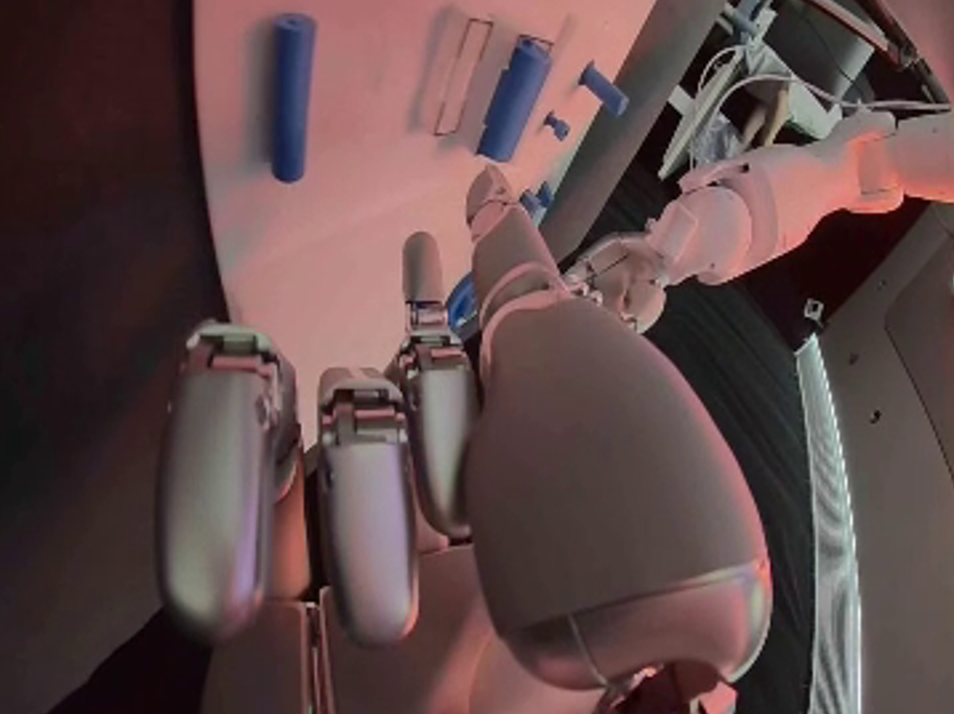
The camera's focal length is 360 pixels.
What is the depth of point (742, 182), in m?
0.34
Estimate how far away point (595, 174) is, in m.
0.57
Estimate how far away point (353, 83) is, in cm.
13.0
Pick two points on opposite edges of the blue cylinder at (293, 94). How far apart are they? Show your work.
Physical size ~ 5.0 cm
Opposite edges: (290, 182), (296, 14)
Size in the image = sqrt((296 - 290)**2 + (182 - 14)**2) = 168 px
